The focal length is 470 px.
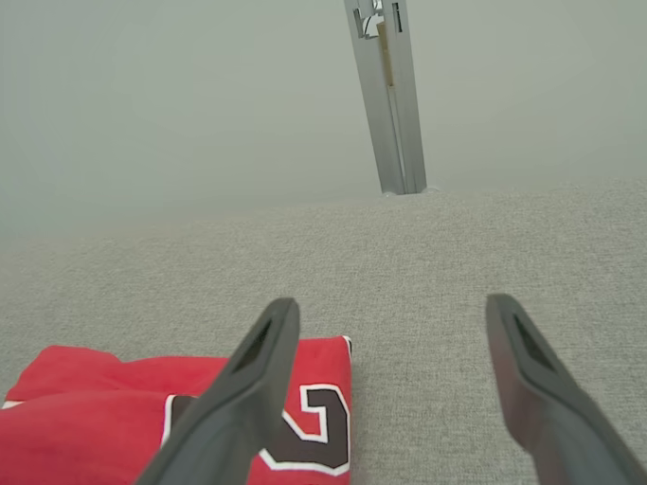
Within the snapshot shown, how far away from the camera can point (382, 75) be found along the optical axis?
26.29 inches

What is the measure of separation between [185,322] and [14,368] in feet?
0.390

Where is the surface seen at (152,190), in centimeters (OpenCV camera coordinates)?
(-30.5, -9.2, 87.9)

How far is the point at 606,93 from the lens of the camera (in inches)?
23.41

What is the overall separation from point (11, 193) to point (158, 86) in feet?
1.421

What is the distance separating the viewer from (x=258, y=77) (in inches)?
28.22

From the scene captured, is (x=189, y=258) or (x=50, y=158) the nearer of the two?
(x=189, y=258)

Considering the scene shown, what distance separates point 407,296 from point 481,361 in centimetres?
6.9

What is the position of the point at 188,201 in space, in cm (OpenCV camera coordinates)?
(-23.8, -7.3, 86.8)

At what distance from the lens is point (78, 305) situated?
0.377 metres

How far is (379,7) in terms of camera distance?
0.626 meters

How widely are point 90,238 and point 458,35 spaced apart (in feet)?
1.669

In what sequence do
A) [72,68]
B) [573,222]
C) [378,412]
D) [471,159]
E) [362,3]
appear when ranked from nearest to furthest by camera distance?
[378,412] < [573,222] < [362,3] < [471,159] < [72,68]

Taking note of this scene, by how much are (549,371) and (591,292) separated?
0.204 meters

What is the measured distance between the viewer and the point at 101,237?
0.509 m

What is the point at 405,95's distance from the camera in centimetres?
67.3

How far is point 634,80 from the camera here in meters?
0.578

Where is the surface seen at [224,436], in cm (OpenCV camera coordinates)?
(-1.6, 3.0, 7.3)

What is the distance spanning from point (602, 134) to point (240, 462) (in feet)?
2.305

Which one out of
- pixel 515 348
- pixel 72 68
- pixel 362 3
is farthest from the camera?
pixel 72 68

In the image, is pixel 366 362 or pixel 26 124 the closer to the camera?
pixel 366 362

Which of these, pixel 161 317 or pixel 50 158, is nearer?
pixel 161 317

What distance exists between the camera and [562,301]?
248 mm
